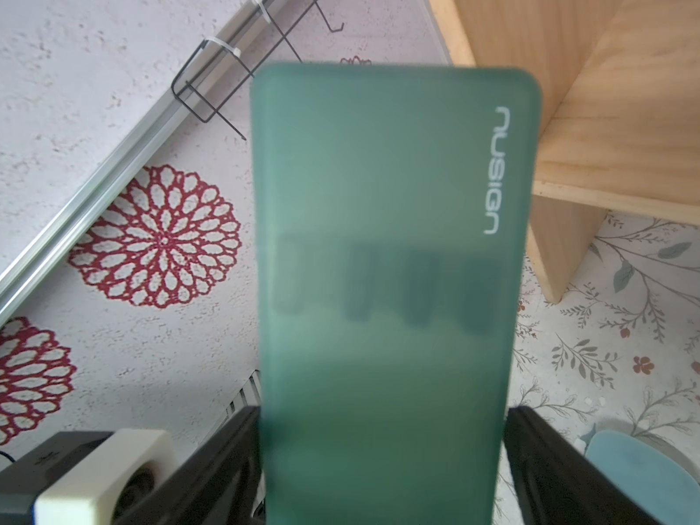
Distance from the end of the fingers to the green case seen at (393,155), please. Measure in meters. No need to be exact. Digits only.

0.08

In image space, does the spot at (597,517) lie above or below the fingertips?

below

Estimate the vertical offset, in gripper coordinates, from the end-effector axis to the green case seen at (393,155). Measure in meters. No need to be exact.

0.08 up

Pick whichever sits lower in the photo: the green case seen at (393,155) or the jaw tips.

the jaw tips

